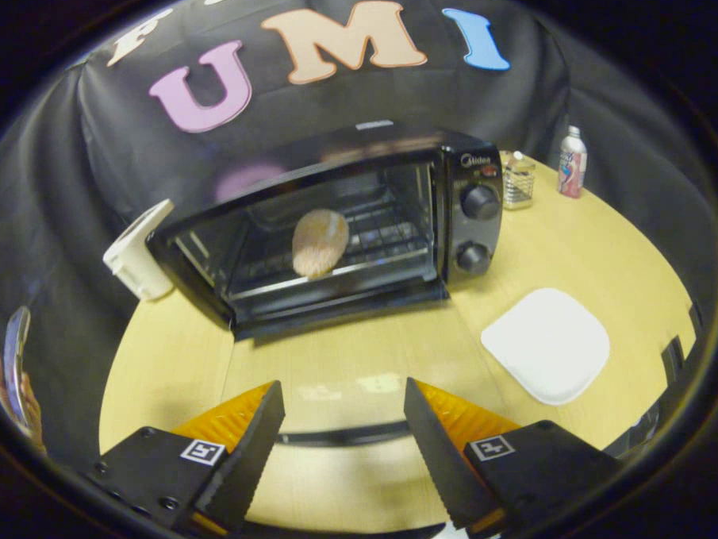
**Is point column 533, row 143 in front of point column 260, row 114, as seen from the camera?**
No

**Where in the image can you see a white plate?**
column 547, row 345

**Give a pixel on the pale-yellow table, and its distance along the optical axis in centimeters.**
column 343, row 361, 26 cm

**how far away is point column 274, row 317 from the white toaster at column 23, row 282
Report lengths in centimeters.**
The camera can't see the white toaster from here.

